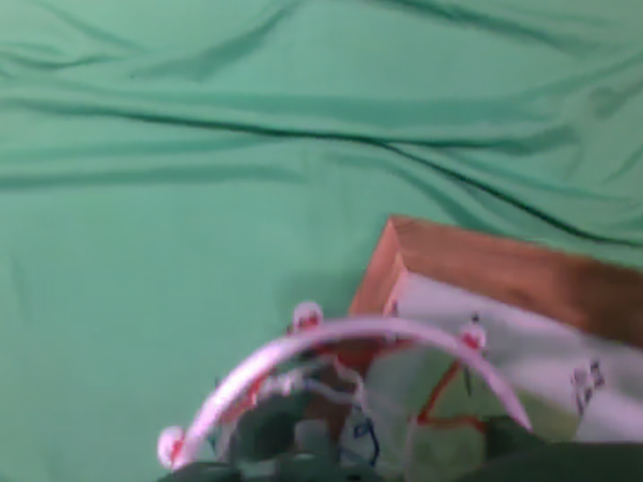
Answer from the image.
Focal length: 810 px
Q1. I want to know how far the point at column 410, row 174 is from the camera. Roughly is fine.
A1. 20 inches from the camera.

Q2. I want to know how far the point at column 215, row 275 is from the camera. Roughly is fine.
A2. 19 inches from the camera.

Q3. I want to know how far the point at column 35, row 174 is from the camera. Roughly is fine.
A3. 18 inches from the camera.

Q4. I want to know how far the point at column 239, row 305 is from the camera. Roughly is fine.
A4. 19 inches from the camera.

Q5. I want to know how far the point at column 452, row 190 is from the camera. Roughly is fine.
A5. 20 inches from the camera.

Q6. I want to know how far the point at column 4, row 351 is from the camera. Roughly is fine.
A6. 18 inches from the camera.

